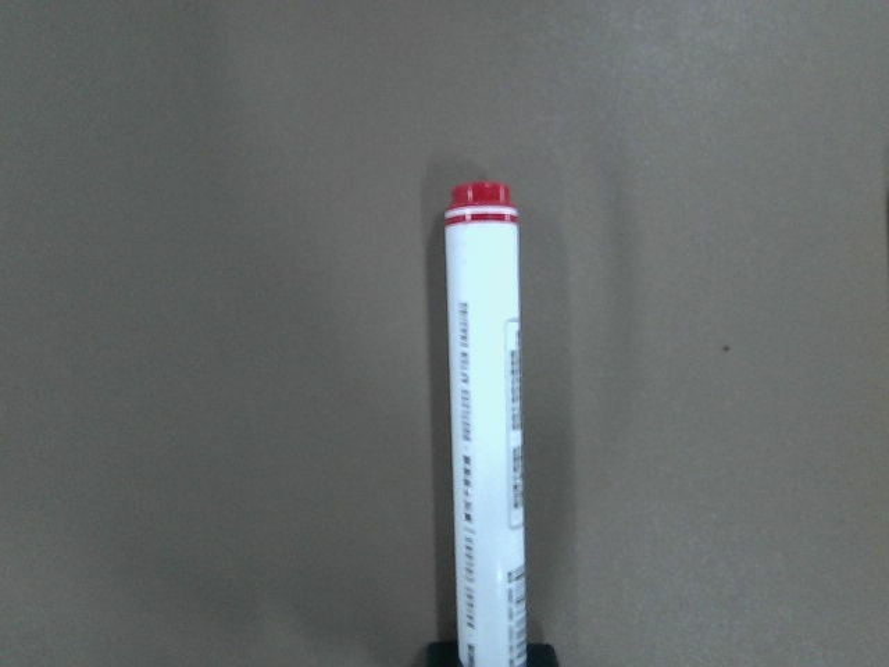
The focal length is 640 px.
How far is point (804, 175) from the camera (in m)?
0.153
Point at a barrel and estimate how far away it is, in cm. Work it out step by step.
Position in the image: (485, 418)
Endpoints: (451, 425), (522, 424)
Size in pixels = √((522 − 451)² + (425 − 424)²) = 71 px
Real size ≈ 1.5 cm
Depth = focal length × real size ÷ size in pixels = 640 × 1.5 ÷ 71 = 13.5 cm
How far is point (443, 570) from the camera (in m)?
0.155
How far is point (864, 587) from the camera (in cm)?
15.7
